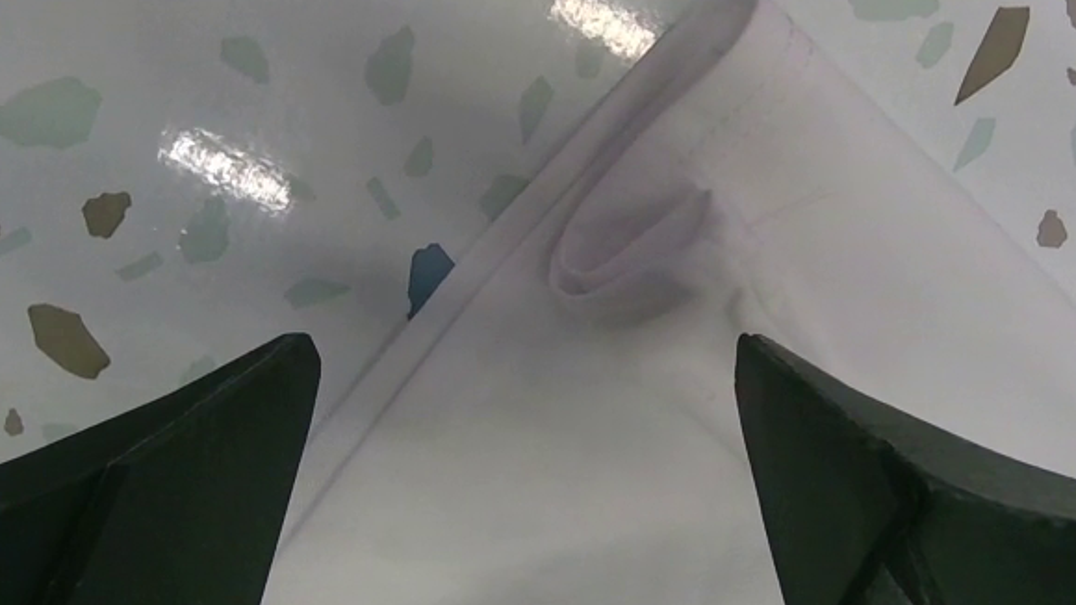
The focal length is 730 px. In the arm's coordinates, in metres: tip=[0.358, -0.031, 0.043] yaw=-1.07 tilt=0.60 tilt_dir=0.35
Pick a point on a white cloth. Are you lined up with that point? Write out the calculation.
White cloth: at (544, 507)
Spot straight below the gripper: (514, 300)
Gap right in the image: about 0.008 m
Gap up in the image: about -0.059 m
Image right, in the arm's axes = (cos(yaw), sin(yaw)) = (cos(-1.07), sin(-1.07)) = (0.480, -0.877)
Image up, in the arm's axes = (-sin(yaw), cos(yaw)) = (0.877, 0.480)
Move = gap right * image right + gap up * image up = 0.008 * (0.480, -0.877) + (-0.059) * (0.877, 0.480) = (-0.048, -0.035) m
Goal = tip + move = (0.358, -0.031) + (-0.048, -0.035) = (0.310, -0.066) m
Length of the move = sqrt((-0.048)^2 + (-0.035)^2) = 0.059 m
Lined up (within 0.02 m)? 0.059 >= 0.02, so no
